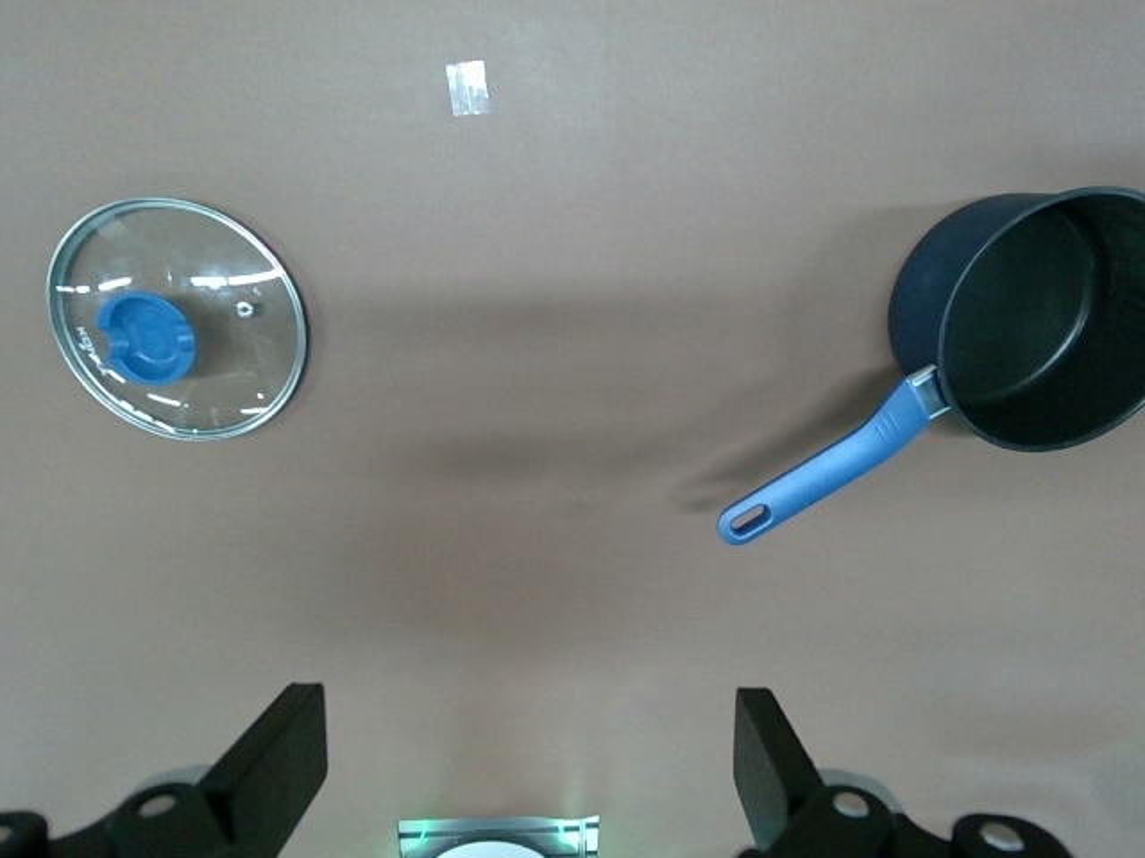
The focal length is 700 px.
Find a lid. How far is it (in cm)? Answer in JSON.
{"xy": [176, 311], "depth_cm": 43.2}
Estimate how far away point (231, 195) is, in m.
0.459
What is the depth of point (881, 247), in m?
0.496
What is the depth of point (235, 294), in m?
0.476
